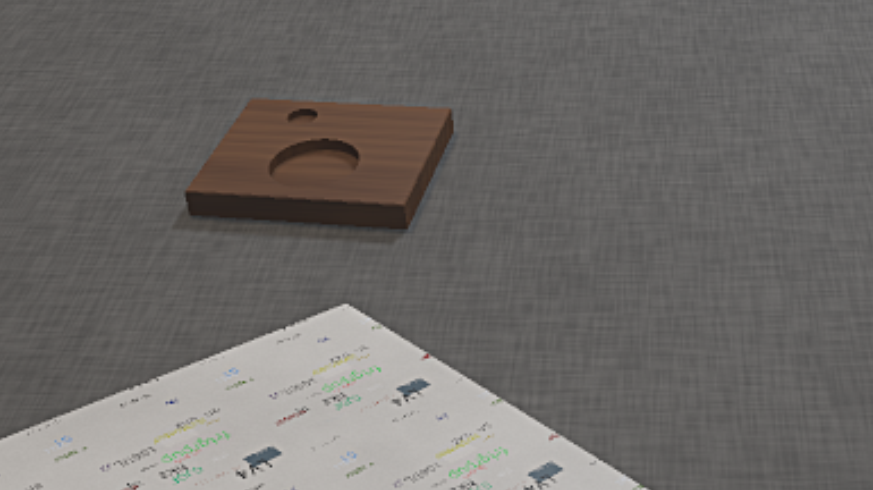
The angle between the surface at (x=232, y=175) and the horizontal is 0°.
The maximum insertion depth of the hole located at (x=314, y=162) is 0.5cm.
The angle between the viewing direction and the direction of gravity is 55°.
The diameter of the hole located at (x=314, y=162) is 3.3cm.
